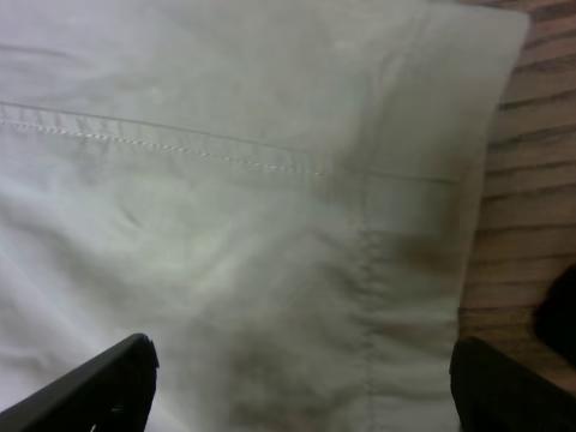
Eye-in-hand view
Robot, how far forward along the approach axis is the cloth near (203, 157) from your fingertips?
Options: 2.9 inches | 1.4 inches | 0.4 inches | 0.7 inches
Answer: 2.9 inches
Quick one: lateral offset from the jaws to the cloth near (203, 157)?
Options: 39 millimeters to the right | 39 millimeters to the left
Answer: 39 millimeters to the left
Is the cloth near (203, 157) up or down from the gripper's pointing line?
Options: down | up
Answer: up
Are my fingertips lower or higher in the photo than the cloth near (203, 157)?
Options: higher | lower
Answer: lower
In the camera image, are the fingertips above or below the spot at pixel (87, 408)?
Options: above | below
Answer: above
